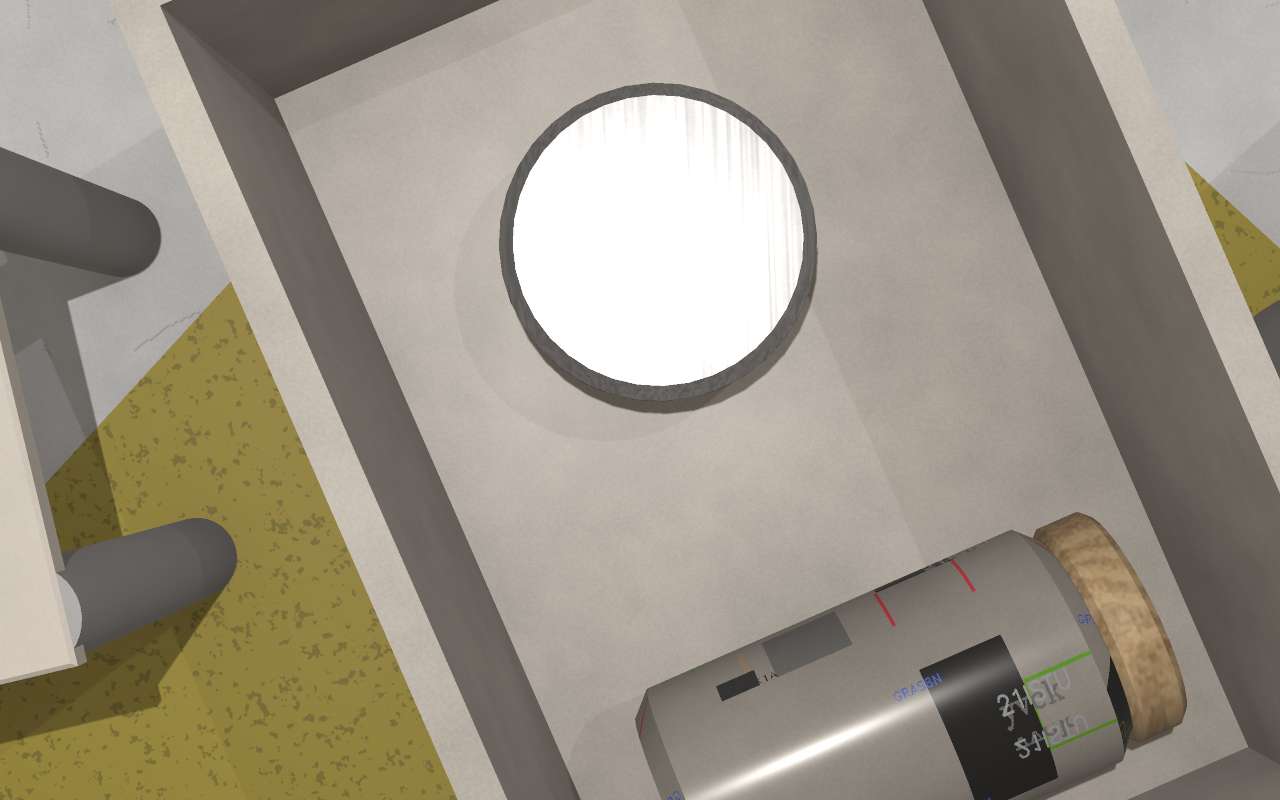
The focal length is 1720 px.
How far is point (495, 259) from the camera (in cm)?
49.1
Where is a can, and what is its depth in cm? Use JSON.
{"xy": [657, 242], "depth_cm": 45.6}
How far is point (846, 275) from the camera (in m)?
0.491
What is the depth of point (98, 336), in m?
0.496
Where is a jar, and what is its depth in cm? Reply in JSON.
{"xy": [932, 684], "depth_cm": 42.7}
